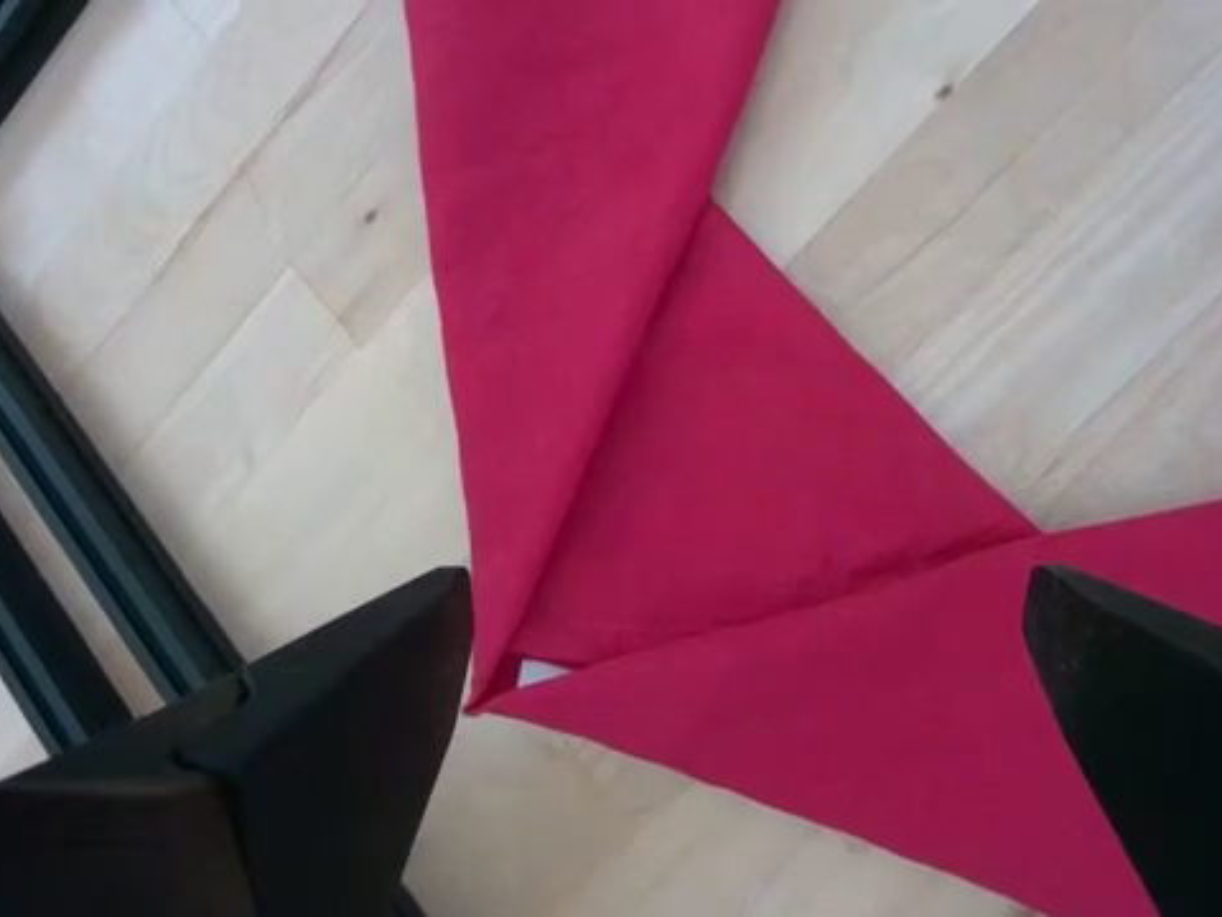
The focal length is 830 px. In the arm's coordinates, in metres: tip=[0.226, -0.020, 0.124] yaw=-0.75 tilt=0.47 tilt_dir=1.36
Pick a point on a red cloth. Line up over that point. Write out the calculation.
Red cloth: pixel (752, 551)
Going straight down, the gripper lands at: (834, 555)
Error right in the image ≈ -0.025 m
Error up in the image ≈ 0.000 m
Image right, in the arm's axes = (cos(yaw), sin(yaw)) = (cos(-0.75), sin(-0.75)) = (0.732, -0.682)
Image up, in the arm's axes = (-sin(yaw), cos(yaw)) = (0.682, 0.732)
Move = error right × image right + error up × image up = -0.025 × (0.732, -0.682) + 0.000 × (0.682, 0.732) = (-0.018, 0.017) m
New position = tip + move = (0.226, -0.020) + (-0.018, 0.017) = (0.208, -0.003) m
Length of the move = √((-0.018)² + 0.017²) = 0.025 m
Lined up to begin with (within 0.02 m)? 0.025 ≥ 0.02, so no
